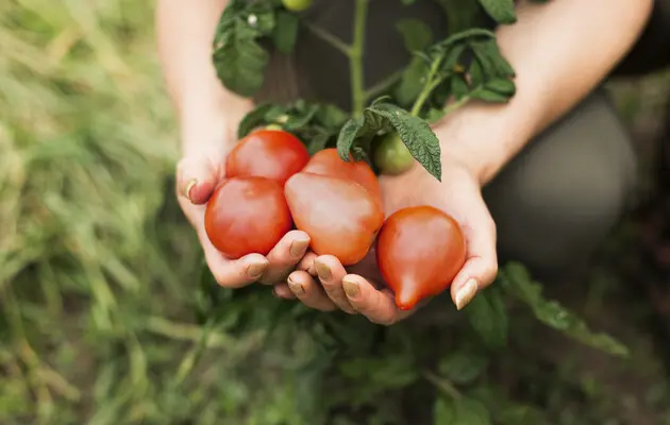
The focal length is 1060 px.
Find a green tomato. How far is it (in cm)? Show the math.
Position in the image: (392, 155)
Edges: (385, 135), (399, 173)
Size in the image = √((399 − 385)² + (173 − 135)²) = 40 px
Physical size ≈ 2.9 cm
Distance = focal length × physical size ÷ size in the image = 1060 × 2.9 ÷ 40 = 76.8 cm
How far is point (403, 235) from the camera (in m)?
0.690
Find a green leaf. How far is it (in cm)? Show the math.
Position in the image: (554, 311)
Edges: (500, 272), (626, 356)
Size in the image = √((626 − 500)² + (356 − 272)²) = 151 px
Physical size ≈ 11.0 cm
Distance = focal length × physical size ÷ size in the image = 1060 × 11.0 ÷ 151 = 77.2 cm
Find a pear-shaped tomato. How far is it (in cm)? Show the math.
Position in the image: (419, 253)
Edges: (403, 309), (433, 207)
Size in the image = √((433 − 403)² + (309 − 207)²) = 106 px
Physical size ≈ 6.9 cm
Distance = focal length × physical size ÷ size in the image = 1060 × 6.9 ÷ 106 = 69.0 cm
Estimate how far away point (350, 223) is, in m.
0.679
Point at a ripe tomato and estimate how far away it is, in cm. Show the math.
Position in the image: (334, 215)
Edges: (289, 179), (371, 244)
Size in the image = √((371 − 289)² + (244 − 179)²) = 105 px
Physical size ≈ 6.8 cm
Distance = focal length × physical size ÷ size in the image = 1060 × 6.8 ÷ 105 = 68.6 cm
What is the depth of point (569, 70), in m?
0.803
